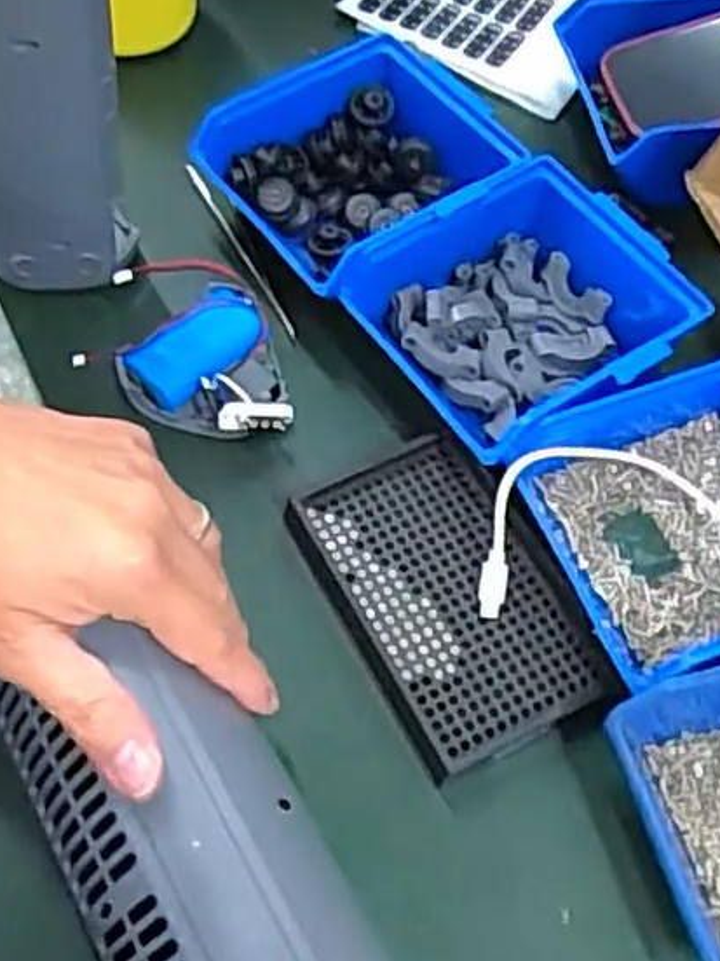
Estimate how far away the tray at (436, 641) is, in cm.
45.1
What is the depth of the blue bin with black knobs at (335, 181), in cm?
54.5
